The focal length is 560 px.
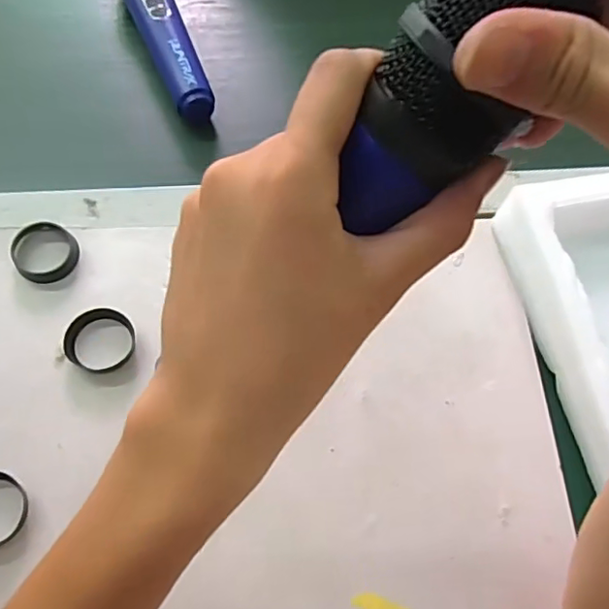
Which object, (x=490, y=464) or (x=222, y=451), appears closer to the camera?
(x=222, y=451)

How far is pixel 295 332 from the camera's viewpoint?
168 mm

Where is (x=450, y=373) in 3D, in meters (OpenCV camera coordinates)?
(0.099, 0.049, 0.379)

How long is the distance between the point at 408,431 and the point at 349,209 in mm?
214

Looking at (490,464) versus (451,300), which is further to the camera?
(451,300)

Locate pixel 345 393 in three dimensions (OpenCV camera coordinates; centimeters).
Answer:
(2.7, 6.1, 36.9)

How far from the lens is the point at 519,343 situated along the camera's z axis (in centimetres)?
38.9

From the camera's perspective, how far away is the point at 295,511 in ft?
1.091

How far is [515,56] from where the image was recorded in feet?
0.457

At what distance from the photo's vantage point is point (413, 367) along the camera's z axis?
37.8 cm

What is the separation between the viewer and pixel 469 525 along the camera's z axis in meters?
0.330

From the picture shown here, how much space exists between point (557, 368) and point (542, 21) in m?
0.280

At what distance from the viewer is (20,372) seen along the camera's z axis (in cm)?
36.3

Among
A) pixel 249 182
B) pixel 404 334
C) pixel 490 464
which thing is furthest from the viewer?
pixel 404 334

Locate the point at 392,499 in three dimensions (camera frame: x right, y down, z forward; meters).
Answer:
(0.053, 0.120, 0.334)

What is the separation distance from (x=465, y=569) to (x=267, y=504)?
0.122 metres

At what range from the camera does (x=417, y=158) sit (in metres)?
0.173

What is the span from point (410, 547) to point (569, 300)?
0.181 meters

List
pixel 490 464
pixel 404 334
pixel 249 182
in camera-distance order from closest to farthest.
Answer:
pixel 249 182 < pixel 490 464 < pixel 404 334

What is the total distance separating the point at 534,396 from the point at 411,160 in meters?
0.253

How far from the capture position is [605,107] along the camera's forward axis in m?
0.140

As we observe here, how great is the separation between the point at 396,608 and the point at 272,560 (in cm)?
7.5

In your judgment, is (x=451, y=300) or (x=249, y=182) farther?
(x=451, y=300)
